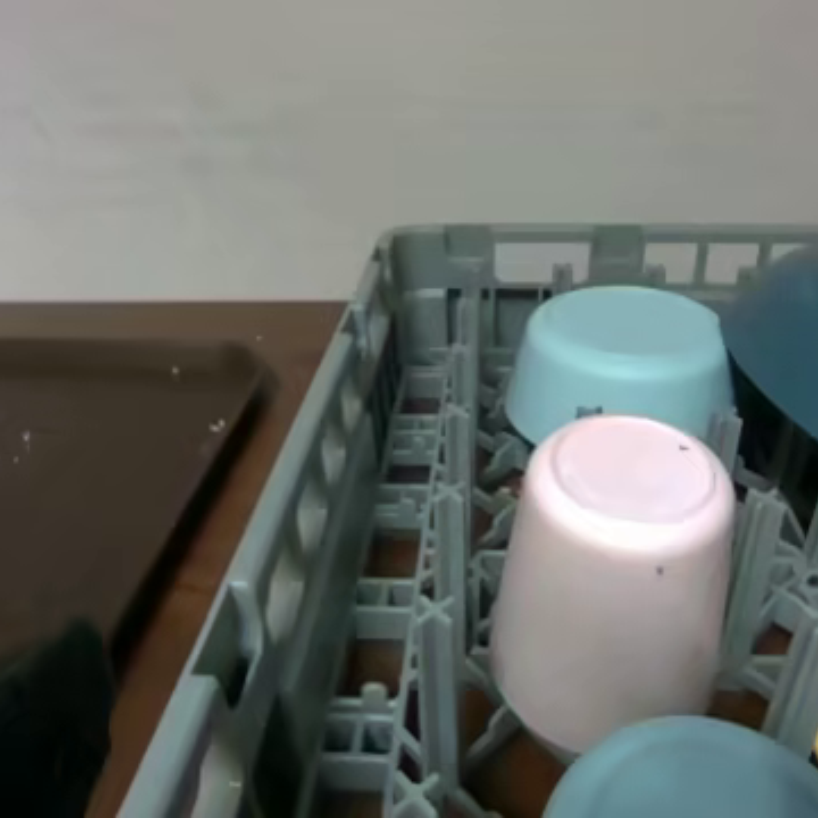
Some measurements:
(1) What's the approach distance from the fingertips to the small light blue cup at (619, 355), in millimeters?
Solution: 231 millimetres
(2) What's the distance between the gripper's fingertips and the white-pink cup at (614, 576), in millimeters?
Solution: 99 millimetres
(3) Please report the left/right offset of the small light blue cup at (619, 355) from the gripper. Use millimeters.
Solution: right: 68 millimetres
